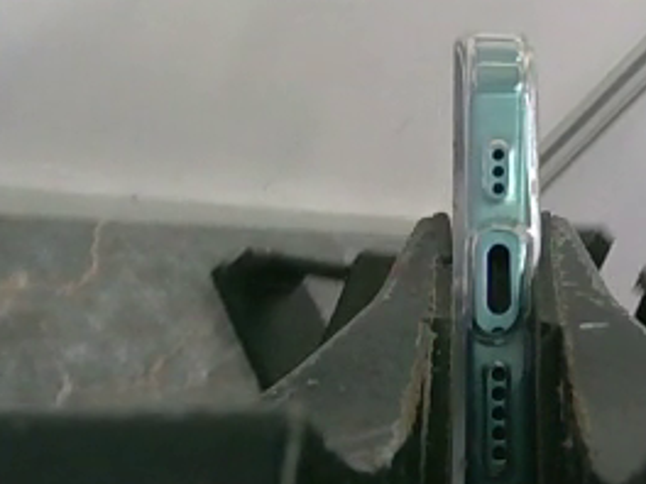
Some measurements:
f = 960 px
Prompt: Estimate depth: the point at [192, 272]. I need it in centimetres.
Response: Roughly 60.7 centimetres.

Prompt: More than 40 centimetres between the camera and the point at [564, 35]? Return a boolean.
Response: true

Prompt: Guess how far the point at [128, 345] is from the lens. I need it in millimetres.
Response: I'd say 534 millimetres.

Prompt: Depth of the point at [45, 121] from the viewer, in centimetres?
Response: Around 55.8 centimetres.

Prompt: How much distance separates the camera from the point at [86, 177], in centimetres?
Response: The depth is 61.3 centimetres.

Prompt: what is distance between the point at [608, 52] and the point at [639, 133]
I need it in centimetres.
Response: Best guess: 8.8 centimetres.

